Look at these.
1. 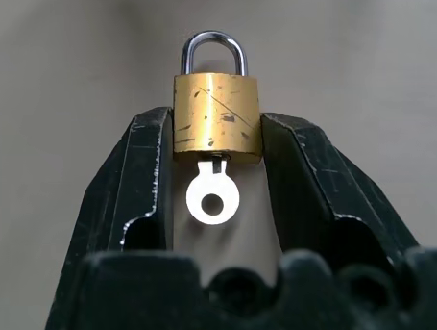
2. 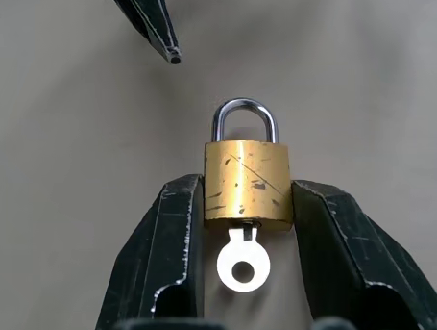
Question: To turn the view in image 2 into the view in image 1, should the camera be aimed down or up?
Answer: down

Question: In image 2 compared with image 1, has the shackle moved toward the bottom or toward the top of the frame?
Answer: toward the bottom

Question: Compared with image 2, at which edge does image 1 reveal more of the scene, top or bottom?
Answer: bottom

